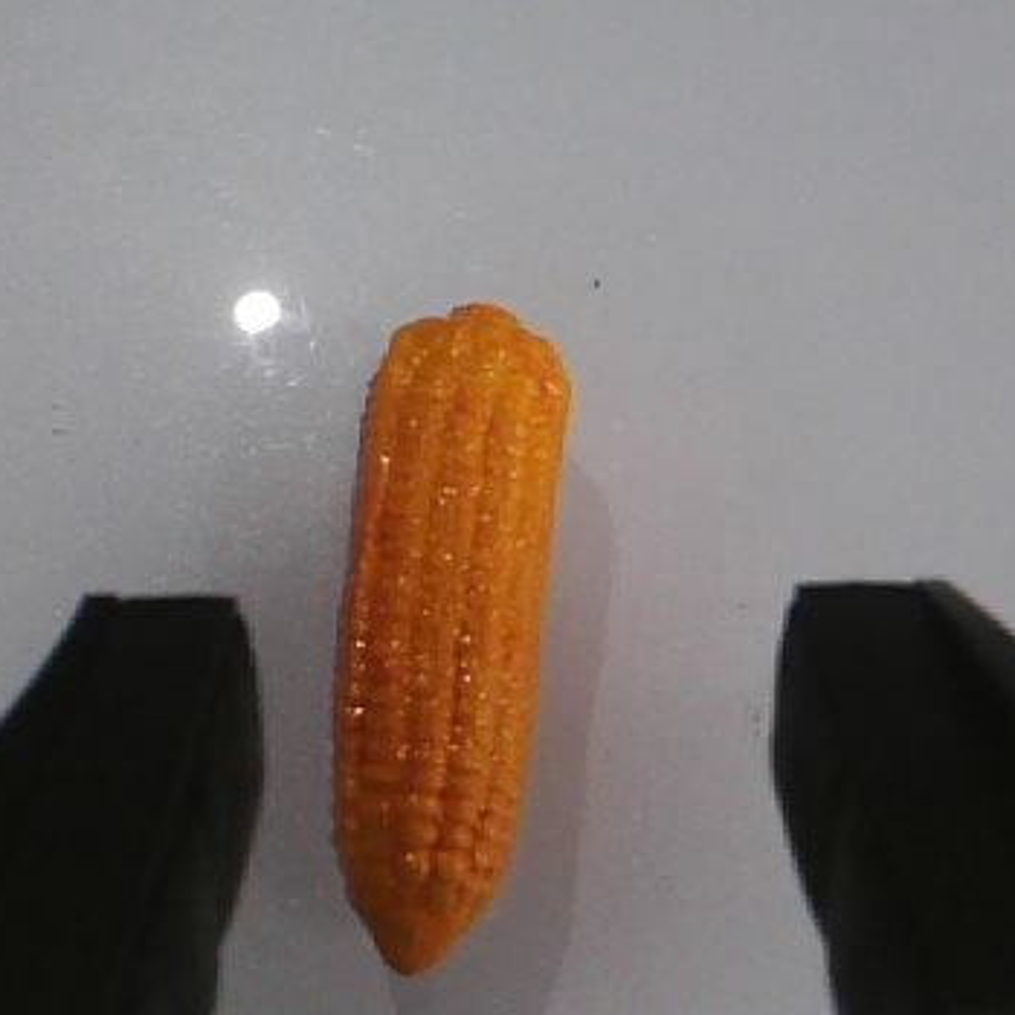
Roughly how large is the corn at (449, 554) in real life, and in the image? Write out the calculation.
Physical size ≈ 13.6 cm
Edges: (403, 969), (478, 306)
Size in pixels = √((478 − 403)² + (969 − 306)²) = 667 px
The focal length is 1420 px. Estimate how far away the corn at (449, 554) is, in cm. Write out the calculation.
Distance = focal length × physical size ÷ size in pixels = 1420 × 13.6 ÷ 667 = 29.0 cm
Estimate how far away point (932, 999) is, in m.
0.080
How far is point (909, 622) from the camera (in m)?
0.107
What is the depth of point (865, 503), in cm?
33.6
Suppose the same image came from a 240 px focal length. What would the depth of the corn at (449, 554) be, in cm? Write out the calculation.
Distance = focal length × physical size ÷ size in pixels = 240 × 13.6 ÷ 667 = 4.9 cm
